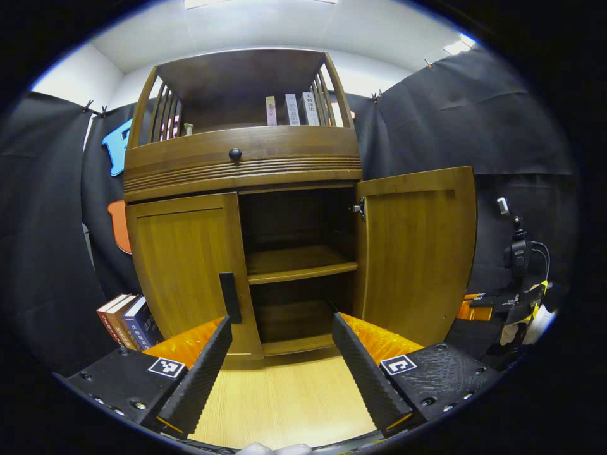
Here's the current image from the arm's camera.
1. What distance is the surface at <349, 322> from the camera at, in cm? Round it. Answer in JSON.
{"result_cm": 13}
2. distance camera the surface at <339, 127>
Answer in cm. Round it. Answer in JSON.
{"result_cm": 42}
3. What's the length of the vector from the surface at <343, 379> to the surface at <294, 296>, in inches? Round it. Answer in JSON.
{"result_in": 18}
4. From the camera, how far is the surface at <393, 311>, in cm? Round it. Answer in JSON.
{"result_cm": 36}
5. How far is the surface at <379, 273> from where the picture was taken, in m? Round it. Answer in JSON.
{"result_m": 0.40}
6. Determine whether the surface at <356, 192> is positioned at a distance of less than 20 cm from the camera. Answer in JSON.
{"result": false}
